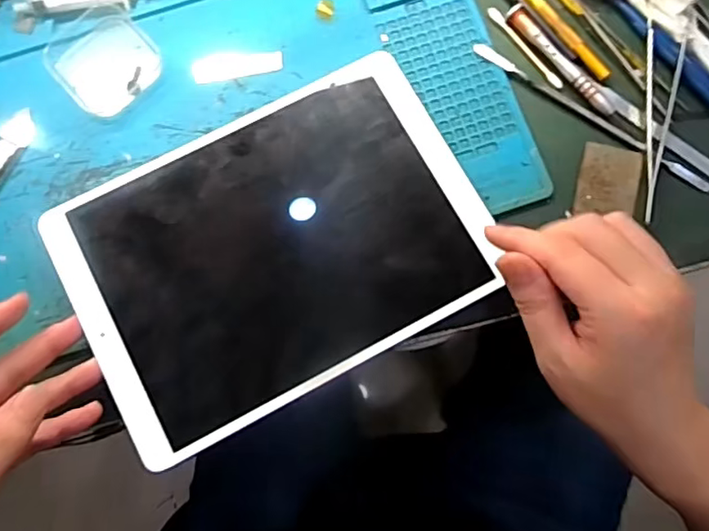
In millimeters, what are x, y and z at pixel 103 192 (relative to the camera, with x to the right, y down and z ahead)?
(-159, -46, 358)

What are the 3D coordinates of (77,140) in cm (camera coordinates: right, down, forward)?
(-18.4, -8.3, 37.5)

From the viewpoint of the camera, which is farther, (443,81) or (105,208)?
(443,81)

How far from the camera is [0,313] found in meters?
0.30

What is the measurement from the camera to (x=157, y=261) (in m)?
0.35

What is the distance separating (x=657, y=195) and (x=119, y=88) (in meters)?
0.35

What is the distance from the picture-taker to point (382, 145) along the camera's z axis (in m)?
0.37

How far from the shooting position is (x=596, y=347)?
0.918 feet

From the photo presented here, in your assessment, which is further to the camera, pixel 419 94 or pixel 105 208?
pixel 419 94

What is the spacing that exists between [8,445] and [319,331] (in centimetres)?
16.8

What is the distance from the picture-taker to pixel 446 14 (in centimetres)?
39.6

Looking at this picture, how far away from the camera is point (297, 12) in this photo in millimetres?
394

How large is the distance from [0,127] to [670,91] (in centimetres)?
43.6

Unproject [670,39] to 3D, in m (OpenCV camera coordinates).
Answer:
(0.201, -0.145, 0.382)

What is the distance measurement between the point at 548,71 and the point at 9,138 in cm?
36.0

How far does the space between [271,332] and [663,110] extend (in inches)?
11.02

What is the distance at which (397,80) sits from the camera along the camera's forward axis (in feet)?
1.25

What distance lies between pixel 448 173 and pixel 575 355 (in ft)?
0.45

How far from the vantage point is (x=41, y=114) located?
0.38 metres

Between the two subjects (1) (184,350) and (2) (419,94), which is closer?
(1) (184,350)

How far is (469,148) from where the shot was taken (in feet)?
1.24
